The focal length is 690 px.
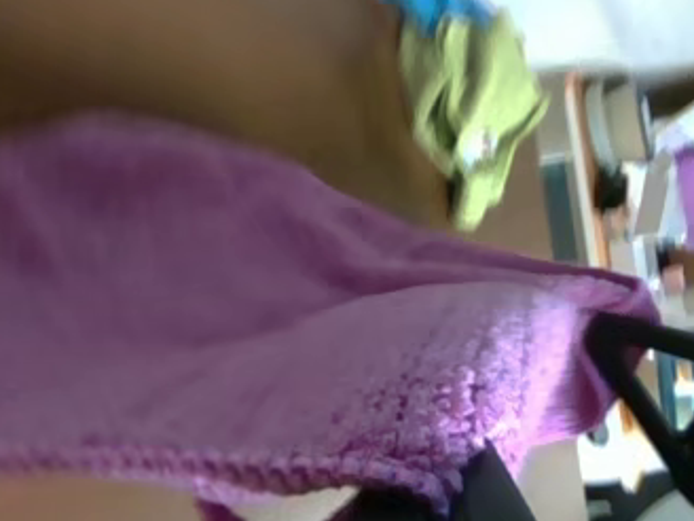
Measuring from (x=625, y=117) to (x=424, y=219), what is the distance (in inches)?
35.30

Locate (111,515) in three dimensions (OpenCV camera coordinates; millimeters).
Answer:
(-92, 101, 292)

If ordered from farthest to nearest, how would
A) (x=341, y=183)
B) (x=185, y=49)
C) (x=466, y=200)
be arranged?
(x=466, y=200), (x=341, y=183), (x=185, y=49)

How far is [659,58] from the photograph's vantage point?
4.059 feet

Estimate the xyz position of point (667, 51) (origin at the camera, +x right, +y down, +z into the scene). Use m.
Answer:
(0.606, -0.395, 1.215)

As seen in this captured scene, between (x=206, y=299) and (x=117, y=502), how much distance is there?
0.292ft

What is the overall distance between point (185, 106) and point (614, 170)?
1.199 m

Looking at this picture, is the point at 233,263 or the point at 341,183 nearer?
the point at 233,263

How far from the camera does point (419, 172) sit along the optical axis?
0.596 m

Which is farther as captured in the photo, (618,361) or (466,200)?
(466,200)

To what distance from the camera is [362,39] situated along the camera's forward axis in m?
0.525

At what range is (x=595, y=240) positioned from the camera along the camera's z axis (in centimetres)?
125.7

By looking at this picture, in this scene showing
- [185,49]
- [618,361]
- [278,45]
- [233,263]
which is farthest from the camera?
[278,45]

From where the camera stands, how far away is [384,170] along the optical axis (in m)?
0.534

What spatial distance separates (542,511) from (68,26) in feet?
2.375

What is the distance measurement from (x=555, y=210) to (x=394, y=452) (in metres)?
1.209

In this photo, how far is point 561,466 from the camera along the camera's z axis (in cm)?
89.1

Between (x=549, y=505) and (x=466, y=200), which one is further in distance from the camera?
(x=549, y=505)

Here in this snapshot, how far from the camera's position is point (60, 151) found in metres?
0.271

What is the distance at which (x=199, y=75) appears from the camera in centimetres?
36.2

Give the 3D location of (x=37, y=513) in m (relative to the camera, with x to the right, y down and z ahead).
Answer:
(-0.109, 0.090, 0.265)

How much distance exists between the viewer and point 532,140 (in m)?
0.961

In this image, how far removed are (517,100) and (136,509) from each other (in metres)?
0.472
